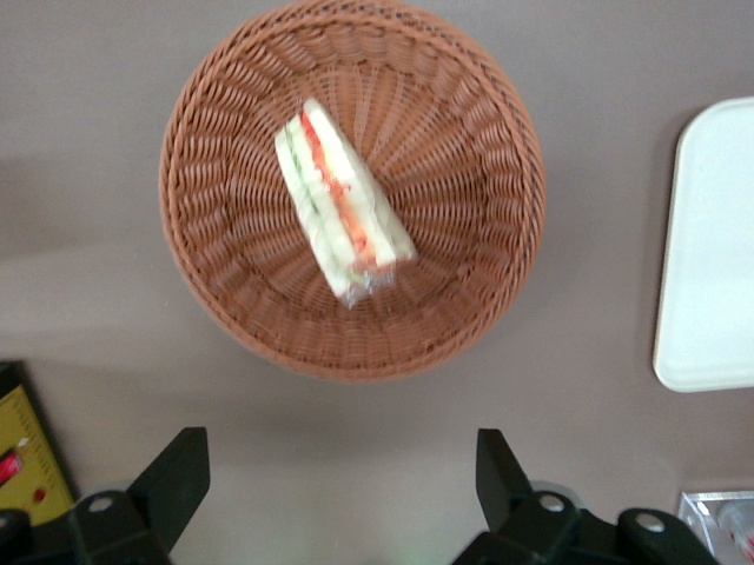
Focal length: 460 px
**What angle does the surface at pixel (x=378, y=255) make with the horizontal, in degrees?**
22

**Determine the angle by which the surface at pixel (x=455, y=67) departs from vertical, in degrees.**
25

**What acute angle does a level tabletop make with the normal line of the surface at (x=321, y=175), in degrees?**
45

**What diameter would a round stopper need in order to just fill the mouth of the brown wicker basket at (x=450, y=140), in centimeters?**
27.1

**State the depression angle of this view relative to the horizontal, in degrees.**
69

